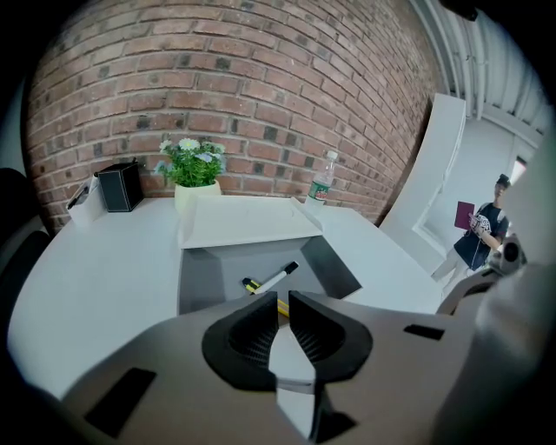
**Question:** In this picture, how far from the camera is the pen at (276, 276)? Reply in plain English.
**Answer:** 199 millimeters or so.

**Question:** Depth ordering question: pixel (370, 139) in front of pixel (249, 230) relative to the camera? (Y/N)
**Answer:** N

**Question:** what is distance of pixel (259, 138) to the camera
Reply in plain English.
**Answer:** 364 millimeters, roughly.

**Question:** Between pixel (351, 264) and pixel (271, 185), how much farther out is the latter? Reply in plain English.
**Answer:** 178 millimeters.

